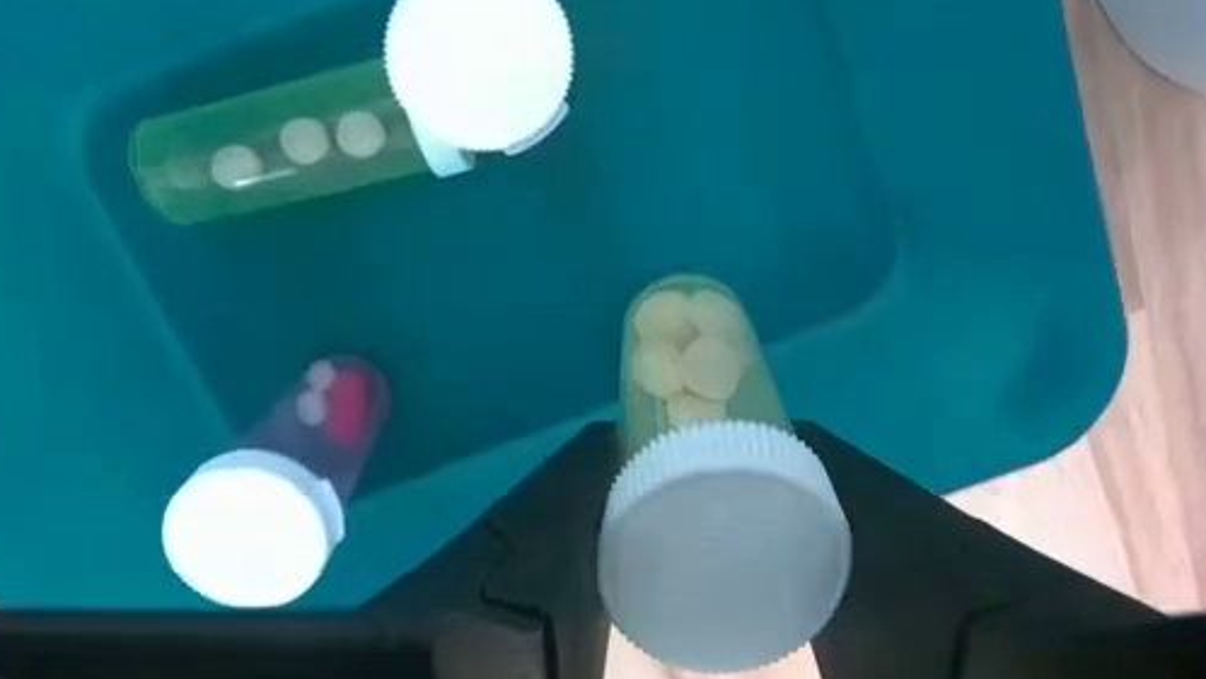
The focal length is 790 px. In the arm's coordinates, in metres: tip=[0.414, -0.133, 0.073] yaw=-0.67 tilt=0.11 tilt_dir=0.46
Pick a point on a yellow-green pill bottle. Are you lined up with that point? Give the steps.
Yellow-green pill bottle: pixel (692, 399)
Where the gripper would land: (706, 450)
Gap right in the image: about -0.004 m
Gap up in the image: about 0.013 m
Image right, in the arm's axes = (cos(yaw), sin(yaw)) = (cos(-0.67), sin(-0.67)) = (0.784, -0.621)
Image up, in the arm's axes = (-sin(yaw), cos(yaw)) = (0.621, 0.784)
Move = gap right * image right + gap up * image up = -0.004 * (0.784, -0.621) + 0.013 * (0.621, 0.784) = (0.005, 0.013) m
New position = tip + move = (0.414, -0.133) + (0.005, 0.013) = (0.419, -0.120) m
Length of the move = sqrt(0.005^2 + 0.013^2) = 0.014 m
Lined up (within 0.02 m)? 0.014 < 0.02, so yes
